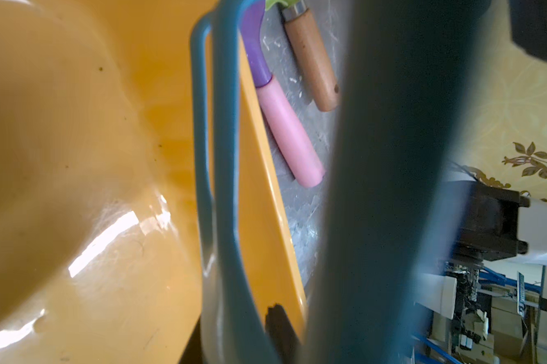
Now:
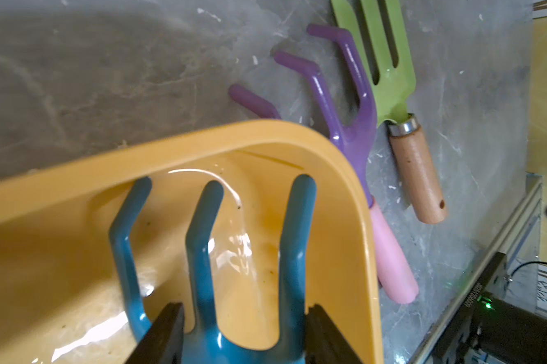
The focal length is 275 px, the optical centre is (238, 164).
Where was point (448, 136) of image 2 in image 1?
[338, 39]
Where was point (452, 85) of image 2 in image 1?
out of view
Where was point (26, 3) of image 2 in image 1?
out of view
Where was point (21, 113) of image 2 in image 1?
out of view
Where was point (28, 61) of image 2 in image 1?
out of view
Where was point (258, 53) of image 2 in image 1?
out of view
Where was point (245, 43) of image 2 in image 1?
out of view
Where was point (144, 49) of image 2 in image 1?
out of view
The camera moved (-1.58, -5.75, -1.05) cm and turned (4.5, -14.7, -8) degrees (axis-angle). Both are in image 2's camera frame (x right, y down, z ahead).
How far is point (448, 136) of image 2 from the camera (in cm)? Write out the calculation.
Match in image 1: (338, 39)
Lens distortion: small, but non-square pixels can throw off triangulation
Depth by eye ~ 27.9 cm
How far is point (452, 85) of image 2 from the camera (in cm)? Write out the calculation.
Match in image 1: out of view, so can't triangulate
Depth by eye ~ 27.3 cm
